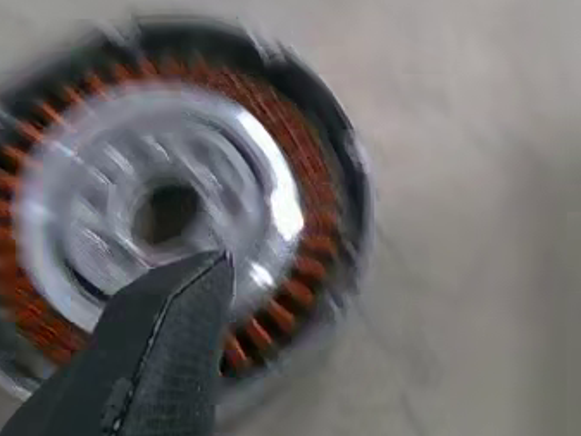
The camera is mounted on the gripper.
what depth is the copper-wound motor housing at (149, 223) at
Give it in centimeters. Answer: 16.0
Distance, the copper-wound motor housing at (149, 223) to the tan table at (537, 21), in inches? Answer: 4.4
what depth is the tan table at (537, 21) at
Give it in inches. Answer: 6.8
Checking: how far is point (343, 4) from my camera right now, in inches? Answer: 6.9
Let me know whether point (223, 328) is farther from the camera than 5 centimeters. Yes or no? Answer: Yes
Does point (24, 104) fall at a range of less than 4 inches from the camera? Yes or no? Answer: No
